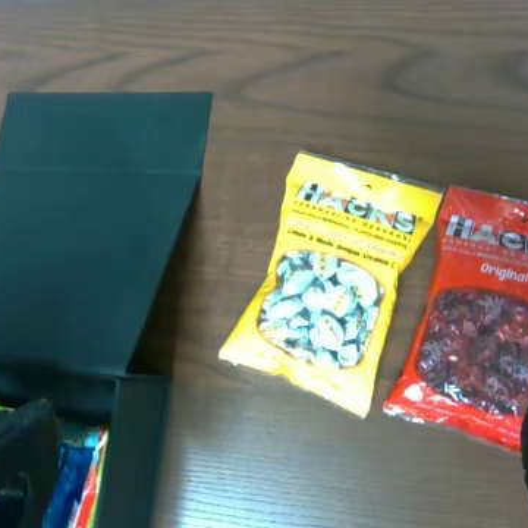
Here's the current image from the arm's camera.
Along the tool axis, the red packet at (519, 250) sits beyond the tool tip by 0.227 m.
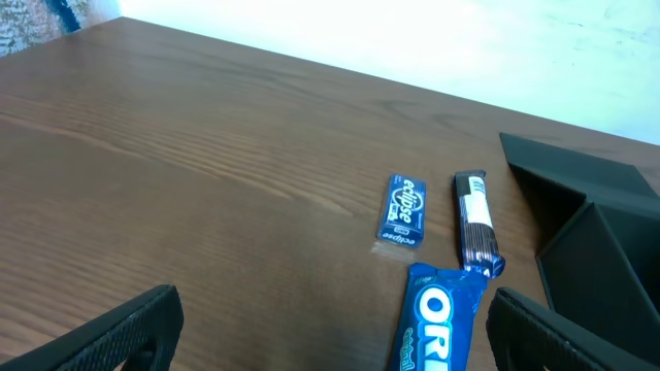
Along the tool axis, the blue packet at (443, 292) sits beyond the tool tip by 0.107 m.
